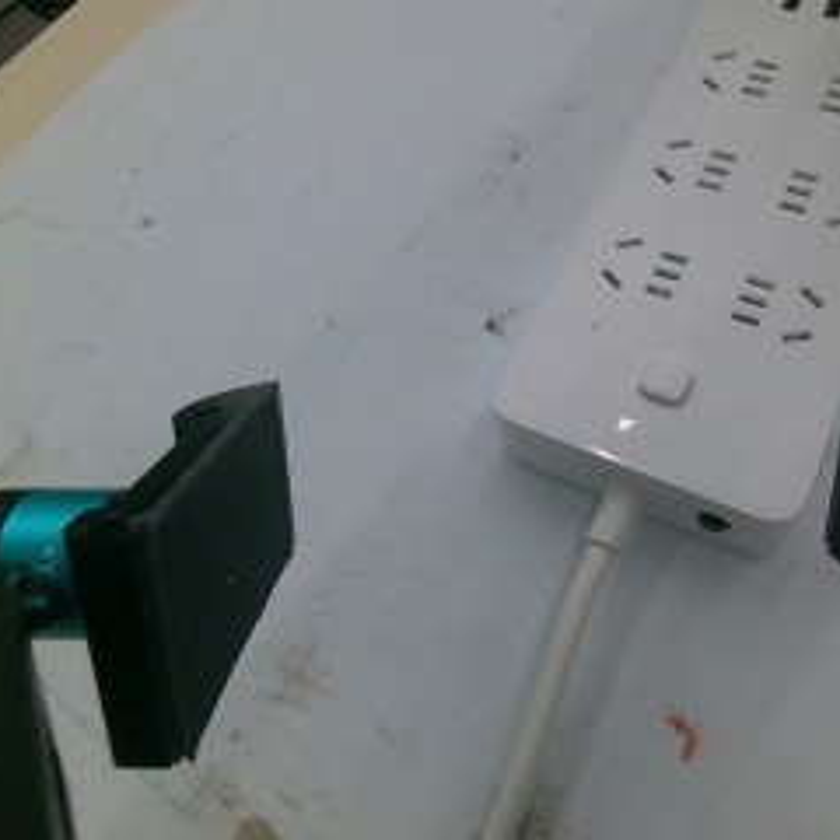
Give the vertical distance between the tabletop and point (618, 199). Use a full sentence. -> Relative to the tabletop, the height of point (618, 199) is 30 mm.
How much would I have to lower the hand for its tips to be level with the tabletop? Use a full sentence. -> The fingertips are 106 mm off the tabletop.
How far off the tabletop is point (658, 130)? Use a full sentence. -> Relative to the tabletop, the height of point (658, 130) is 29 mm.
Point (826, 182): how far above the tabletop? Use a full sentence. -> Point (826, 182) is 29 mm above the tabletop.
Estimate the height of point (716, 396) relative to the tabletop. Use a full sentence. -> Relative to the tabletop, the height of point (716, 396) is 29 mm.
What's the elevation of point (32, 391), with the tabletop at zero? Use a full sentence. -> Measured up from the tabletop, point (32, 391) is at 0 mm.
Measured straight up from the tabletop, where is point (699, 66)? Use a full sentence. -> Point (699, 66) is 30 mm above the tabletop.
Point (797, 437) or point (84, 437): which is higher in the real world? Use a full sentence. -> Of point (797, 437) and point (84, 437), point (797, 437) is higher.
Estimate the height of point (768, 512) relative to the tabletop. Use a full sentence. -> Measured up from the tabletop, point (768, 512) is at 29 mm.
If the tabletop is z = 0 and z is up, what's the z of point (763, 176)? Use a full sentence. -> Measured up from the tabletop, point (763, 176) is at 29 mm.
